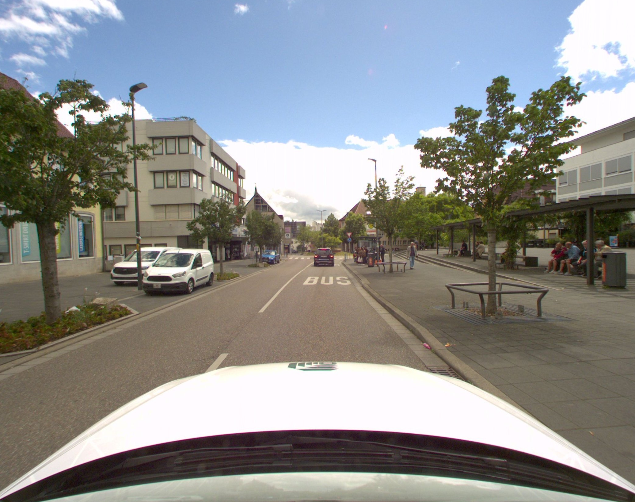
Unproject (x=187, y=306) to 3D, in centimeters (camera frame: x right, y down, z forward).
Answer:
(-383, 161, 862)

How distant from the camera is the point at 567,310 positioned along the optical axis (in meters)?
6.37

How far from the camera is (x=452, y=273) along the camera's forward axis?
1517cm

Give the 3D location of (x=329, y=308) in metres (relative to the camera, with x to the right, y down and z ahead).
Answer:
(0.31, 1.50, 7.82)

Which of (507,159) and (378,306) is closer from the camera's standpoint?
(507,159)

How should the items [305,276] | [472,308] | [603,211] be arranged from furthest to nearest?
1. [305,276]
2. [603,211]
3. [472,308]

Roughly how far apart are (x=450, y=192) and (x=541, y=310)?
313 centimetres

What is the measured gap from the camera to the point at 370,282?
43.3ft

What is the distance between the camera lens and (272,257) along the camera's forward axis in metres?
34.0

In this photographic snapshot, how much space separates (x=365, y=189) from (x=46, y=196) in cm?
1465

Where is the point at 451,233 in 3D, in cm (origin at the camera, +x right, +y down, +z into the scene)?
(1065, -136, 2414)

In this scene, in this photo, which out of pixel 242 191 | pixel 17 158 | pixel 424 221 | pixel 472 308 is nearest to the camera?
pixel 17 158

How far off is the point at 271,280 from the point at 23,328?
442 inches

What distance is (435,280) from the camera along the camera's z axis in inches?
485

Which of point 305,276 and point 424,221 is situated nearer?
point 305,276

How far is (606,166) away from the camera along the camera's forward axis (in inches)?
1364

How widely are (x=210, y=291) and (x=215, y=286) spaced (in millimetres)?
1708

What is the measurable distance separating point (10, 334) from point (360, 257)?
2300cm

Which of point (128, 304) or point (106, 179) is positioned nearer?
point (106, 179)

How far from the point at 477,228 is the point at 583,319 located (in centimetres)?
1965

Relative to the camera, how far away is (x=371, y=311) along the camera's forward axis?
7543 mm

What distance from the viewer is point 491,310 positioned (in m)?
6.50

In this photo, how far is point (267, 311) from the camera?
7567 millimetres
